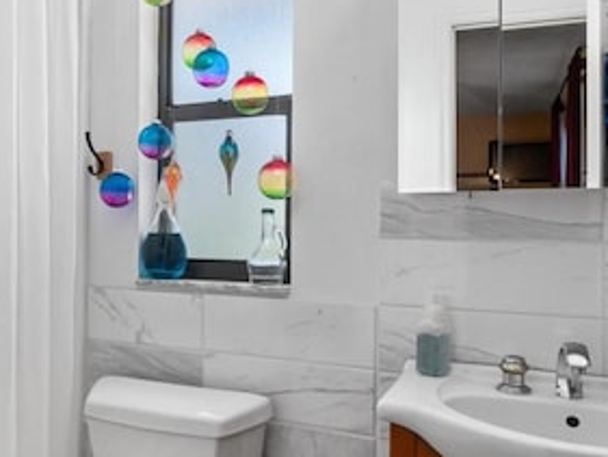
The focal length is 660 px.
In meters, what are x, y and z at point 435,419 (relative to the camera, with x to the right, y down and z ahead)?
(0.21, 0.32, 1.15)

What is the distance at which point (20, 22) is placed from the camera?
60.4 inches

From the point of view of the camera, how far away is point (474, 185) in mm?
1480

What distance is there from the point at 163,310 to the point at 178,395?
0.27 m

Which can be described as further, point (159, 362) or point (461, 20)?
point (159, 362)

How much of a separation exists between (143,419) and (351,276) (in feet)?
1.95

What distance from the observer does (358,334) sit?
5.26 feet

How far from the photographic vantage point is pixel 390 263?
1.58 meters

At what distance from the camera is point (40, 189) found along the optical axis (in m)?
1.58

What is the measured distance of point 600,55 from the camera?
139 cm

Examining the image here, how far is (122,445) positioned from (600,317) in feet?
3.55

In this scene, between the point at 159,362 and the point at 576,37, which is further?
the point at 159,362

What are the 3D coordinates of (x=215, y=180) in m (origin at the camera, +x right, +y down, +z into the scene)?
(-0.26, -0.14, 1.90)

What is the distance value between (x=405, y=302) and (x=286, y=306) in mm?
293

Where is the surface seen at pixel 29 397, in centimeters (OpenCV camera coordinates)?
(-68, 42, 156)

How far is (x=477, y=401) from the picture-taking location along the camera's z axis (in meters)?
1.35

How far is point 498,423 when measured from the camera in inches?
53.1

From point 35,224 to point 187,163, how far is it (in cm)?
50

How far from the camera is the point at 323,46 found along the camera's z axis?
165cm

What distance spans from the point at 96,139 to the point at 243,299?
0.65 metres

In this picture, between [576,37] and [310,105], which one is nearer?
[576,37]
